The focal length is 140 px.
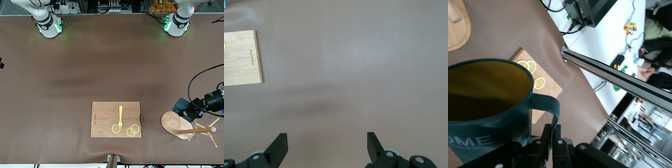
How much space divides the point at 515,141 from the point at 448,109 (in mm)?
68

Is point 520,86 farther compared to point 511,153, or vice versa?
point 520,86

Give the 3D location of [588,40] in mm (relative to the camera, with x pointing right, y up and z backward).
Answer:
(146, 241, -730)

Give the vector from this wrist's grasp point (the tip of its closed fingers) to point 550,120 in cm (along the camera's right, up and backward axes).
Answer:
(-5.3, -15.1, -66.0)

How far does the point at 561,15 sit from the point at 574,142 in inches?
41.13

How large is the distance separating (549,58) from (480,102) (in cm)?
45.6

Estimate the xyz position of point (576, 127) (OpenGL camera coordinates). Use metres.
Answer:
(0.127, -0.348, -1.111)

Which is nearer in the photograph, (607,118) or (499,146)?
(499,146)

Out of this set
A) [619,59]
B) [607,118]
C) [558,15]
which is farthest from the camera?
[607,118]

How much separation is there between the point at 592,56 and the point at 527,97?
768mm

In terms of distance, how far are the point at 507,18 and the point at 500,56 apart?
12.0 cm

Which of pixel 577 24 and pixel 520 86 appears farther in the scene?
pixel 577 24

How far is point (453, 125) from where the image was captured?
0.264 feet

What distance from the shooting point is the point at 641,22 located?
1.043 meters

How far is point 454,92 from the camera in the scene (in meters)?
0.124

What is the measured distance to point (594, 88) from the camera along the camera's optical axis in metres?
1.011

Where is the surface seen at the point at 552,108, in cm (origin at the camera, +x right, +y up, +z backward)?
(-0.7, -1.9, -11.3)

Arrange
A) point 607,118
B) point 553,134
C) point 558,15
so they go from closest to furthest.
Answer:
point 553,134, point 558,15, point 607,118

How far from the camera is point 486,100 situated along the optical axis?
0.150 meters

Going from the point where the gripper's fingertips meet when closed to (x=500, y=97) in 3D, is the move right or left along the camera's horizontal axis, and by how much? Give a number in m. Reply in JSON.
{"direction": "left", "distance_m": 0.059}

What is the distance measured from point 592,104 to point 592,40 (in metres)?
0.543

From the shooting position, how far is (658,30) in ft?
4.686

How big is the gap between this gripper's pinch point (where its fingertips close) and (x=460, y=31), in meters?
0.369

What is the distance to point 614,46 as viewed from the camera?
0.943 m

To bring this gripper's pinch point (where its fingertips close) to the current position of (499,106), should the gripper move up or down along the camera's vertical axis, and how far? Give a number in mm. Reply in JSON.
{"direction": "up", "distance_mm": 38}

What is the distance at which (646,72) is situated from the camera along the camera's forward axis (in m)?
1.420

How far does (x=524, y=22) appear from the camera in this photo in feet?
1.484
